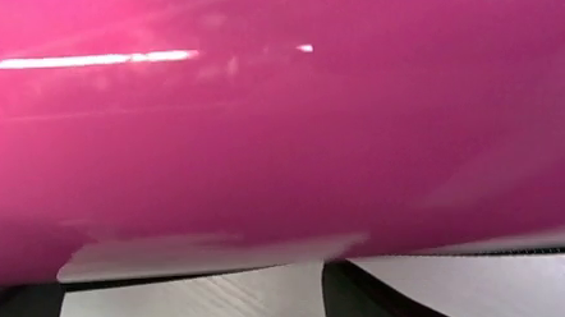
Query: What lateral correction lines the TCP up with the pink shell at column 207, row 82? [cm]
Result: Right by 0.5 cm
